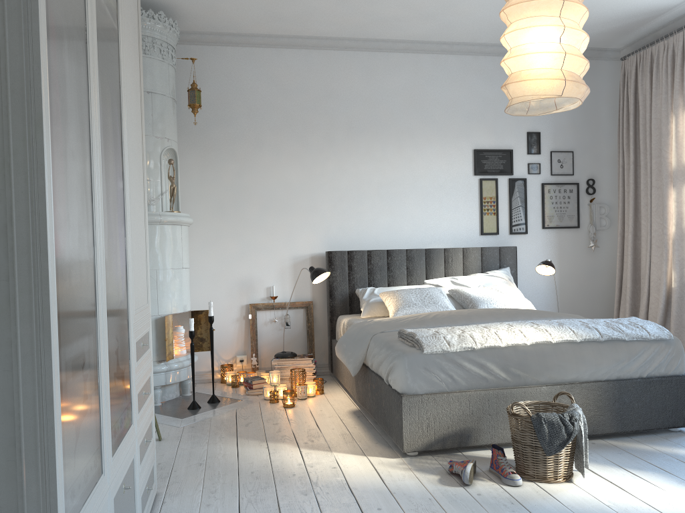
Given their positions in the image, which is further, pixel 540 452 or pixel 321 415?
pixel 321 415

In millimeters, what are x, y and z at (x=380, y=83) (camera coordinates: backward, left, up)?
(-5097, -331, 1585)

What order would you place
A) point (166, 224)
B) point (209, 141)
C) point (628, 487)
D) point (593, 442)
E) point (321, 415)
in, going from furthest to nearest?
1. point (209, 141)
2. point (166, 224)
3. point (321, 415)
4. point (593, 442)
5. point (628, 487)

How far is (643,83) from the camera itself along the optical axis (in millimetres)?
4942

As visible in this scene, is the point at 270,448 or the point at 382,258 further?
the point at 382,258

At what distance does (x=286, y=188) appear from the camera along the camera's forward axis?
4965 millimetres

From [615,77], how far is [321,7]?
2946 millimetres

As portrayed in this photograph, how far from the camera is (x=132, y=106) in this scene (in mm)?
2256

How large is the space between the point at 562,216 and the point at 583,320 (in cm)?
232

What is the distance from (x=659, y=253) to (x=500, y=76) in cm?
203

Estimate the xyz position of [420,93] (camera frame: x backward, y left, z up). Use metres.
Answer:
(-5.17, -0.68, 1.51)

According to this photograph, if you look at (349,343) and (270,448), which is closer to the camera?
(270,448)

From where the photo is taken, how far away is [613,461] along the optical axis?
281 centimetres

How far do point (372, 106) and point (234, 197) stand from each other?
1.41m

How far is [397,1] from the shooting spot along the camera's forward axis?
425 centimetres

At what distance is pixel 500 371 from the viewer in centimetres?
298

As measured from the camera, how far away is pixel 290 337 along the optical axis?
4.99 meters

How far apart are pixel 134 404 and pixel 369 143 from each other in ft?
11.6

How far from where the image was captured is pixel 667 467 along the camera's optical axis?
2722 mm

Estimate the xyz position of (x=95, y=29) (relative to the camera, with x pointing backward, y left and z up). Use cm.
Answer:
(-164, 68, 66)

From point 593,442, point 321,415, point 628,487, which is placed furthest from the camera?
point 321,415

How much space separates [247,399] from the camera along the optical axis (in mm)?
4231

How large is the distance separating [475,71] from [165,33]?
2.66 m
